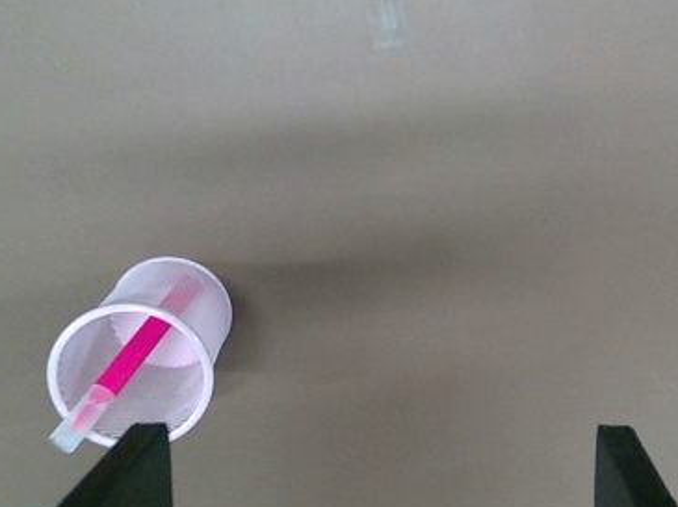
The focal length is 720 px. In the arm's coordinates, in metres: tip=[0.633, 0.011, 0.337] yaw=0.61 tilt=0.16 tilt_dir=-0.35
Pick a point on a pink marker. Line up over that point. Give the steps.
Pink marker: at (114, 379)
Where the gripper would land: (370, 156)
Gap right in the picture: about -0.155 m
Gap up in the picture: about -0.110 m
Picture right, in the arm's axes = (cos(yaw), sin(yaw)) = (cos(0.61), sin(0.61)) = (0.820, 0.573)
Picture up, in the arm's axes = (-sin(yaw), cos(yaw)) = (-0.573, 0.820)
Move = gap right * picture right + gap up * picture up = -0.155 * (0.820, 0.573) + (-0.110) * (-0.573, 0.820) = (-0.064, -0.179) m
New position = tip + move = (0.633, 0.011) + (-0.064, -0.179) = (0.569, -0.168) m
Length of the move = sqrt((-0.064)^2 + (-0.179)^2) = 0.190 m
Lined up to begin with (within 0.02 m)? 0.190 >= 0.02, so no
